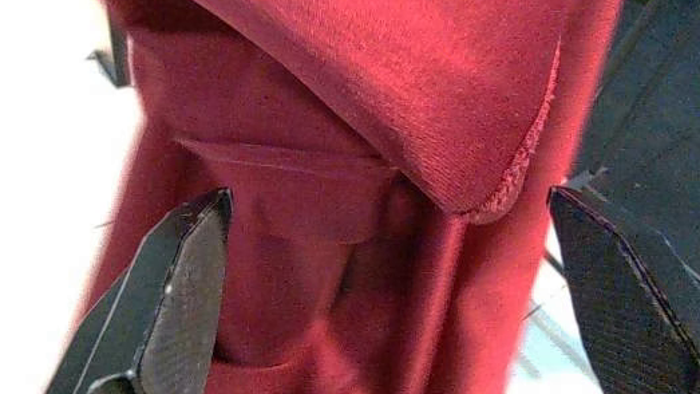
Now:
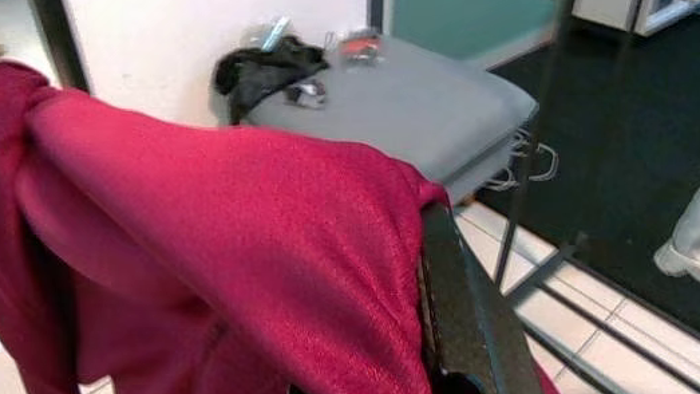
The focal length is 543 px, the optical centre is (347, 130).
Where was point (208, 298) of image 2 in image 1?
on the gripper
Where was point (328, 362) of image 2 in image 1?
moved
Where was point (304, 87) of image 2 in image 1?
out of view
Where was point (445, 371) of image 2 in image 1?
on the gripper
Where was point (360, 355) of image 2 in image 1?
moved
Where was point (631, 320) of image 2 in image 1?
hidden
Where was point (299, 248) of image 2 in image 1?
moved
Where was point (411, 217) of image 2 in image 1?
on the gripper
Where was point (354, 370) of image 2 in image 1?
moved
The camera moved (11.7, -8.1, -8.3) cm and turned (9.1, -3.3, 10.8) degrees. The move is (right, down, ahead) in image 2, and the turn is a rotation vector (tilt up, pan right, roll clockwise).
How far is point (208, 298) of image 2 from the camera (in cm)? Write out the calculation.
Same point in image 1: it moves with the camera, so can't triangulate
Depth ≈ 7.8 cm
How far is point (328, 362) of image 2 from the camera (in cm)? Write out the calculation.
Same point in image 1: it moved, so can't triangulate
Depth ≈ 6.6 cm
